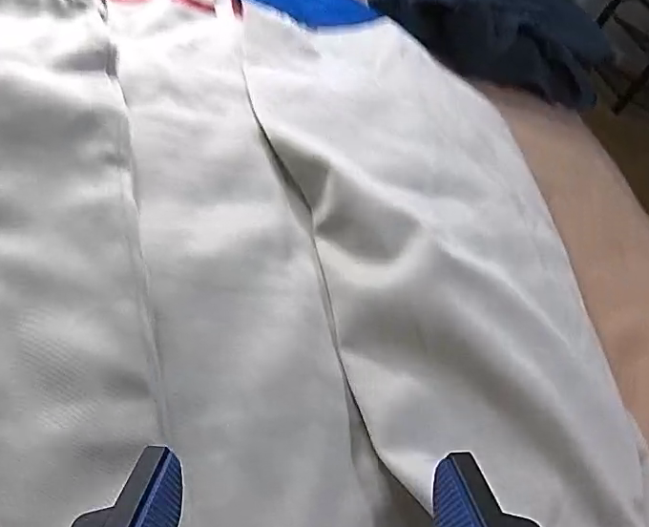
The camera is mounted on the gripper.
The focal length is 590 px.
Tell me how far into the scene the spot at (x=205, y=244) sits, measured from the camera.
approximately 0.290 m
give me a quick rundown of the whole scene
A large whitish-grey garment or cloth with a sleeve-like section on the right is spread over a tan surface, with bits of red and blue at its top edge. Dark crumpled fabric sits at the top right, and two black and blue gripper fingers show at the bottom.
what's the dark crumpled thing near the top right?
It looks like a bunched-up piece of dark navy fabric, maybe a garment.
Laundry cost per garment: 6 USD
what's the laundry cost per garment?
6 USD
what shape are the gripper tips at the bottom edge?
They're angular and wedge-like, with slanted tops and ridged blue pads on the inner faces.
